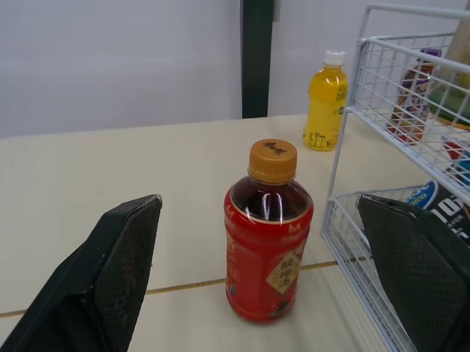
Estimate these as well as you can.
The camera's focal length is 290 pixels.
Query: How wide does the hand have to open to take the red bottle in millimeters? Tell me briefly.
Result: 55 mm or so.
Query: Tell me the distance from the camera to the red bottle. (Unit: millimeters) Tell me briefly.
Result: I'd say 182 mm.
